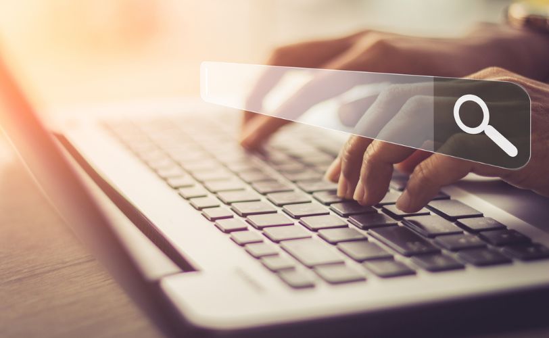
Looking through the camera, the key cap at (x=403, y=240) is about 12.4 in away.
